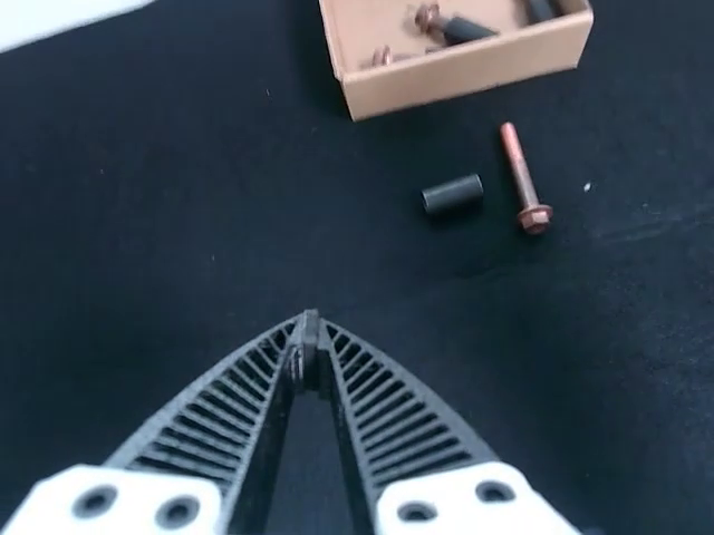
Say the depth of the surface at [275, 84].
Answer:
0.37 m
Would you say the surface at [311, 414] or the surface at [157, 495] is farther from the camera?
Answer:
the surface at [311, 414]
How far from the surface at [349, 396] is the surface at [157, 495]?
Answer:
0.04 m
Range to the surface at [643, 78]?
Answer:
0.31 m
